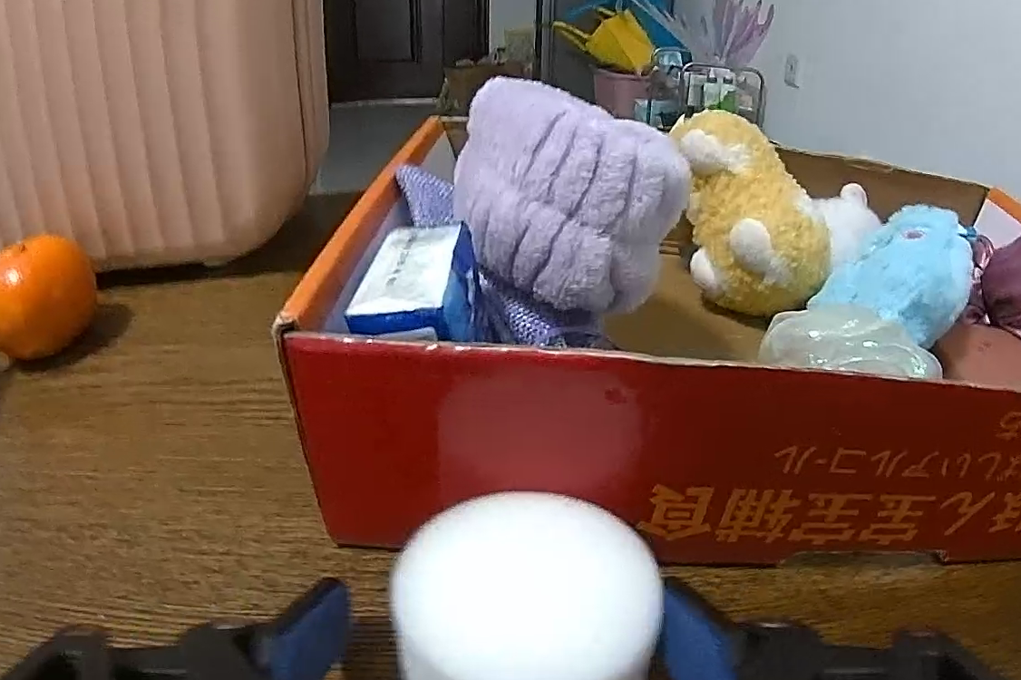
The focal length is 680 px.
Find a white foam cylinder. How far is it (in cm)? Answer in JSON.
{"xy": [522, 600], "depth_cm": 13.3}
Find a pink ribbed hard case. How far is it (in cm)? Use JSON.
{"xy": [94, 60], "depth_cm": 24.6}
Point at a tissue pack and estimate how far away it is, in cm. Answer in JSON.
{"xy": [422, 285], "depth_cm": 15.1}
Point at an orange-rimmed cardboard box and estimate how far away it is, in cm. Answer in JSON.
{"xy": [724, 457], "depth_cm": 15.5}
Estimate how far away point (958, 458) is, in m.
0.149
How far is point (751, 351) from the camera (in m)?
0.276
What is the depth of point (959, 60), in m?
0.828
